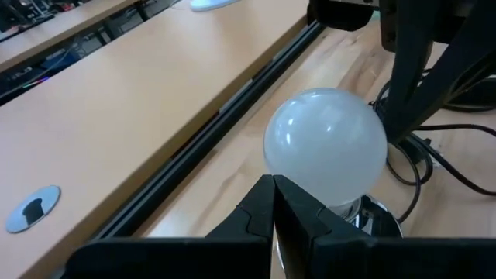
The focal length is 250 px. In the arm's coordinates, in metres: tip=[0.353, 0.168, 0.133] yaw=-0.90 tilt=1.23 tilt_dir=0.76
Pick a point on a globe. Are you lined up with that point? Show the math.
Globe: at (325, 147)
Going straight down, the gripper lands: below the image
Offset right in the image ≈ 0.025 m
Offset up in the image ≈ 0.009 m
Image right, in the arm's axes = (cos(yaw), sin(yaw)) = (cos(-0.90), sin(-0.90)) = (0.622, -0.783)
Image up, in the arm's axes = (-sin(yaw), cos(yaw)) = (0.783, 0.622)
Move = offset right × image right + offset up × image up = 0.025 × (0.622, -0.783) + 0.009 × (0.783, 0.622) = (0.023, -0.014) m
Goal = tip + move = (0.353, 0.168) + (0.023, -0.014) = (0.376, 0.154) m
Distance to move = √(0.023² + (-0.014)²) = 0.027 m
Lined up (within 0.02 m)? 0.027 ≥ 0.02, so no
